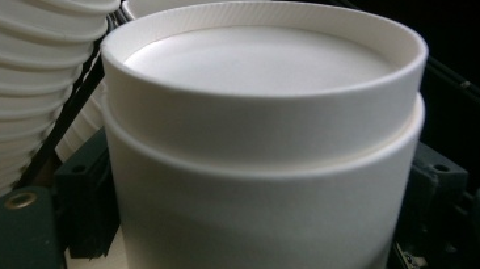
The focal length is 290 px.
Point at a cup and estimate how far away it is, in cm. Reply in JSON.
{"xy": [259, 134], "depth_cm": 4.3}
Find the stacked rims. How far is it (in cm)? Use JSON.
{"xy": [9, 75], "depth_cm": 11.4}
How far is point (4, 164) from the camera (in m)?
0.15
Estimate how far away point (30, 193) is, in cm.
6.6
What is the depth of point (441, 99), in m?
0.99
